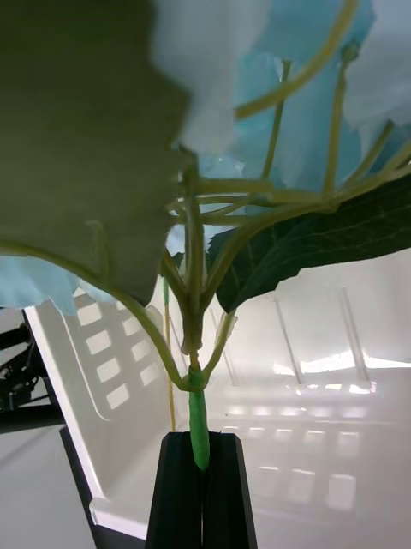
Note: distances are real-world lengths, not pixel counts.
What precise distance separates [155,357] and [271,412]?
0.389 feet

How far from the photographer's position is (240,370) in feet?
0.956

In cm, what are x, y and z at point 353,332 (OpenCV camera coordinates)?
(10.7, 4.1, 23.8)

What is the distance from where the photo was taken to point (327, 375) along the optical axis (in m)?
0.254

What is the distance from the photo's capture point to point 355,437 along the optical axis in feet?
0.776

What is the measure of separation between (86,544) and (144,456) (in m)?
2.211

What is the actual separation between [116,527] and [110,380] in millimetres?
105

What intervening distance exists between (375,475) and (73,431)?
214 mm

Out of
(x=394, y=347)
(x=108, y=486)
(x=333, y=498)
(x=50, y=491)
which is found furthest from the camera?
(x=50, y=491)

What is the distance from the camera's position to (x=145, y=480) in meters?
0.268

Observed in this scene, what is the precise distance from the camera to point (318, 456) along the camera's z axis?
0.767 ft

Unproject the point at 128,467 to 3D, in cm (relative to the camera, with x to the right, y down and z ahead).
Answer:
(-6.3, 16.1, 27.9)

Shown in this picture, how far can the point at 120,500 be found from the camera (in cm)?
25.5

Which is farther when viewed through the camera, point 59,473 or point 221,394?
point 59,473

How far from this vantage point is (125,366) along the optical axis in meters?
0.297

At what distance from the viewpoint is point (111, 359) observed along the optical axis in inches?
11.31

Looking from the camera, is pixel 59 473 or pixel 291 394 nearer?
pixel 291 394
